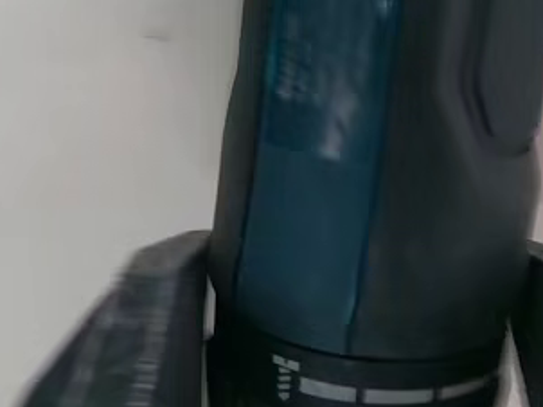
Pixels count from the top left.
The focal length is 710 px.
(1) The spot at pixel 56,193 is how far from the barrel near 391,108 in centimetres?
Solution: 6.3
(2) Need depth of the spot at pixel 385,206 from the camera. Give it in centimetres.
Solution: 7.0
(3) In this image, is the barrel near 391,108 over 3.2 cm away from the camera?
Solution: yes
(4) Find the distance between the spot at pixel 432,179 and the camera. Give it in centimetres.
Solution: 7.0
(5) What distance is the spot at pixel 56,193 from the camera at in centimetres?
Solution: 11.1
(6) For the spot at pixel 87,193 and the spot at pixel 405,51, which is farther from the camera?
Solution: spot at pixel 87,193
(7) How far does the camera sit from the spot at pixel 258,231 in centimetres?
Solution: 7.6
